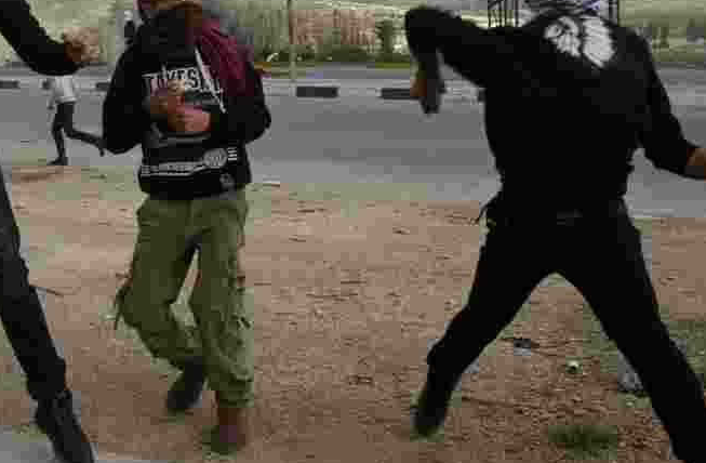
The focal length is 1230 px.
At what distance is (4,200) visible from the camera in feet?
11.5

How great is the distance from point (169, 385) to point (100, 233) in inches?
139

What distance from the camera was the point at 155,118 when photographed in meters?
3.56

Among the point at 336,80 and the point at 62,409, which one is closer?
the point at 62,409

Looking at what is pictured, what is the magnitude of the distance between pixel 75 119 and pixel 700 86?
38.5 ft

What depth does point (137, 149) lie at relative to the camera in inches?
526

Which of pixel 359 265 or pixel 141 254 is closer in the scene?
pixel 141 254

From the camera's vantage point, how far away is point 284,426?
4004 millimetres

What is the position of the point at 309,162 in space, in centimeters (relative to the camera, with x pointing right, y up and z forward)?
(-43, 68, 1220)

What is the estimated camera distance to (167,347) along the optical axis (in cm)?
384

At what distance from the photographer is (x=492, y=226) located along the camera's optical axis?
3446mm

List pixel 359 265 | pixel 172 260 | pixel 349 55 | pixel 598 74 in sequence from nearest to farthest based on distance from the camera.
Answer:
pixel 598 74, pixel 172 260, pixel 359 265, pixel 349 55

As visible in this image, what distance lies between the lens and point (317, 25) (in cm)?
5059

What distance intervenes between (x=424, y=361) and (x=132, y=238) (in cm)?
332

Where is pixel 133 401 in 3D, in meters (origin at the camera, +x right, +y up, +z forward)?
(-0.75, -0.58, 4.22)

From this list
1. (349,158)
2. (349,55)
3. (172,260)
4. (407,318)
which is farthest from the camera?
(349,55)

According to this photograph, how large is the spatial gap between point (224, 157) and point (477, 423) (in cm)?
120

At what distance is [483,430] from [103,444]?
47.2 inches

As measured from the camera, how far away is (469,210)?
8583 mm

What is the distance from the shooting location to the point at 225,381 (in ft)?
12.1

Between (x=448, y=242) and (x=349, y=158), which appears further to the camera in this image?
(x=349, y=158)

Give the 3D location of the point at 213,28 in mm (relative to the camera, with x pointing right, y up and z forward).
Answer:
(-421, 612, 3703)

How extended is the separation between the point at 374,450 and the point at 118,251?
3576 mm
